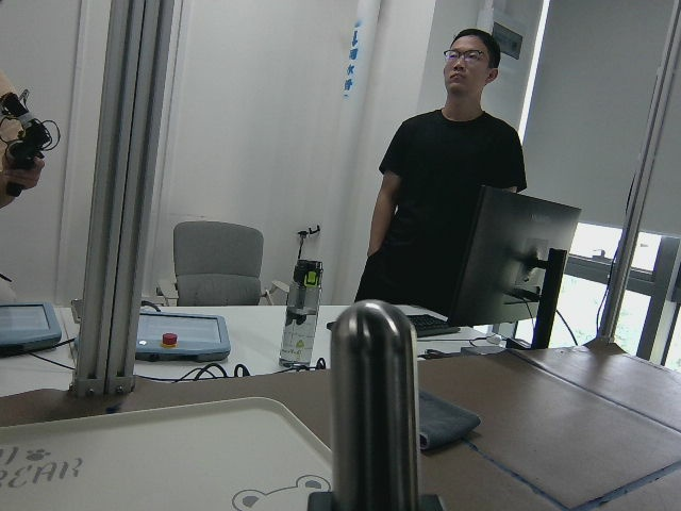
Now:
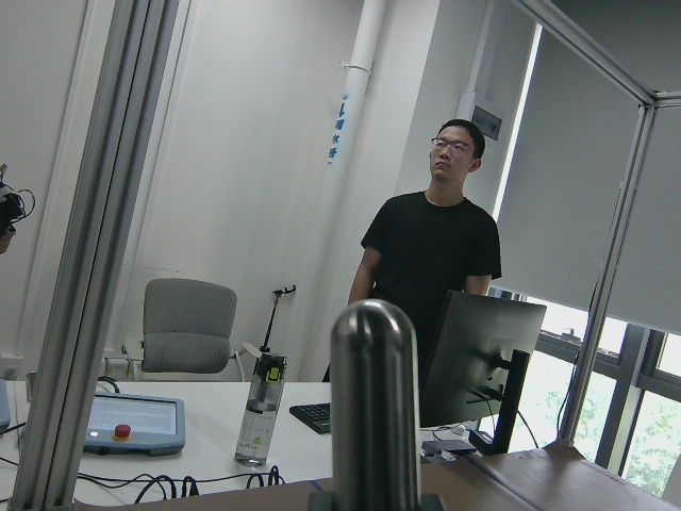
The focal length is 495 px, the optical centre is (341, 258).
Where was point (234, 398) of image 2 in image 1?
[272, 317]
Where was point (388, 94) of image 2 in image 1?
[403, 16]
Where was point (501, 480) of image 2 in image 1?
[545, 368]
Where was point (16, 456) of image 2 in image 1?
[71, 362]
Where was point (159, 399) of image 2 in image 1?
[200, 316]
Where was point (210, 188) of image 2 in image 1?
[227, 130]
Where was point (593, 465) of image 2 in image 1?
[635, 358]
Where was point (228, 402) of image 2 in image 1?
[267, 320]
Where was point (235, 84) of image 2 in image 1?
[244, 19]
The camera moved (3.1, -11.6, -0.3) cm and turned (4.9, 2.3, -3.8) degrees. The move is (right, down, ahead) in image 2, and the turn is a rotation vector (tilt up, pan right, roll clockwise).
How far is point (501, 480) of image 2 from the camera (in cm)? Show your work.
Match in image 1: (545, 368)
Lens distortion: small
Without the rotation = (545, 368) rotated by (-4.9, -2.3, 3.8) degrees = (518, 424)
Disparity in y = 424 - 480 = -56 px
Pixels from centre = 424 - 258 = 166 px
Depth = (focal length · move down - pixels from centre · move ahead) / disparity = (495 · (-11.6) - 166 · (-0.3)) / (-56) = (-5742 - (-49.8)) / (-56) = -5692.2 / (-56) = 101.6 cm
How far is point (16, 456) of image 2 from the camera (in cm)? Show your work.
Match in image 1: (71, 362)
Lens distortion: small
Without the rotation = (71, 362) rotated by (-4.9, -2.3, 3.8) degrees = (31, 390)
Disparity in y = 390 - 456 = -66 px
Pixels from centre = 390 - 258 = 132 px
Depth = (focal length · move down - pixels from centre · move ahead) / disparity = (495 · (-11.6) - 132 · (-0.3)) / (-66) = (-5742 - (-39.6)) / (-66) = -5702.4 / (-66) = 86.4 cm
